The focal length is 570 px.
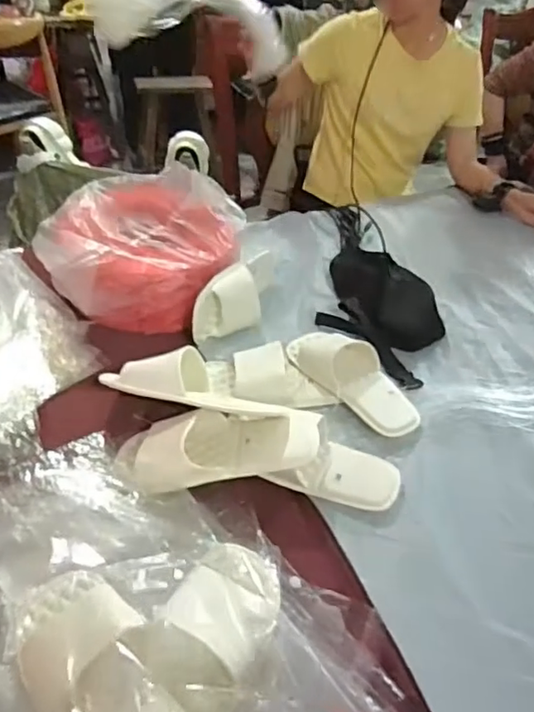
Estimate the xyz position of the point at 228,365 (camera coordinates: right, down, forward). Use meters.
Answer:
(-0.054, 0.012, 0.824)

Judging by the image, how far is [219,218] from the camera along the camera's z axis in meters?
0.910

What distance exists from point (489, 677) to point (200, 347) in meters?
0.551

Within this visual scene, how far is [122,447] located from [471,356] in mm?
534

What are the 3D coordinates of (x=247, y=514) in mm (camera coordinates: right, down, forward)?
(-20, 185, 674)

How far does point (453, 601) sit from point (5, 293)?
2.514 ft

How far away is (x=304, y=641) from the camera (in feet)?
1.822

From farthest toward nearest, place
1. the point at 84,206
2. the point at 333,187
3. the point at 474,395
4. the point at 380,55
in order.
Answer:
the point at 333,187, the point at 380,55, the point at 84,206, the point at 474,395

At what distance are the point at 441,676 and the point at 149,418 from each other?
457 mm

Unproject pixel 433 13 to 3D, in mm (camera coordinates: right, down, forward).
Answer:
(339, -695, 1112)

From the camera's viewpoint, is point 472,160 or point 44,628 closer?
point 44,628

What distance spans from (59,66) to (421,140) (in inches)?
71.80

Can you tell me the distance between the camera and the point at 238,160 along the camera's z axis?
4.975 feet

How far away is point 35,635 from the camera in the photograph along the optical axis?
0.523 meters

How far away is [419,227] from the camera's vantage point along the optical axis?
1.096 metres

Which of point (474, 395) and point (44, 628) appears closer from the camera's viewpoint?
point (44, 628)

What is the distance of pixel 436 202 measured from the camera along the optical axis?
4.035 feet

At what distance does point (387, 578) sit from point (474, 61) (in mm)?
1098

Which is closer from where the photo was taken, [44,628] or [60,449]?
[44,628]

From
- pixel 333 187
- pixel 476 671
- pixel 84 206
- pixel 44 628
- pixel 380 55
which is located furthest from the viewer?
pixel 333 187

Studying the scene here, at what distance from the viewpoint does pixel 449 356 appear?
34.45 inches

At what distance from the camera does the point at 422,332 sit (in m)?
0.875

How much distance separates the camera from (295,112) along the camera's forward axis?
4.765 ft
